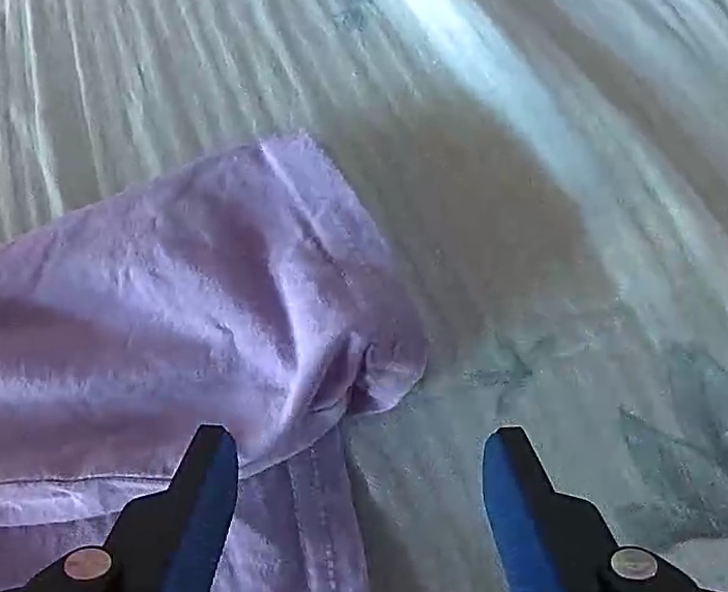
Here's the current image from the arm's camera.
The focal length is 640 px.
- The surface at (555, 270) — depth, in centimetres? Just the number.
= 17.2
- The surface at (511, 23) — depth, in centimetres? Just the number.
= 19.6
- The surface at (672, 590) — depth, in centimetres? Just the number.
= 7.0
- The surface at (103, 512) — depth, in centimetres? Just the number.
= 14.1
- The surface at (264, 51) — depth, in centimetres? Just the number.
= 20.2
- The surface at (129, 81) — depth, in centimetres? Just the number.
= 19.9
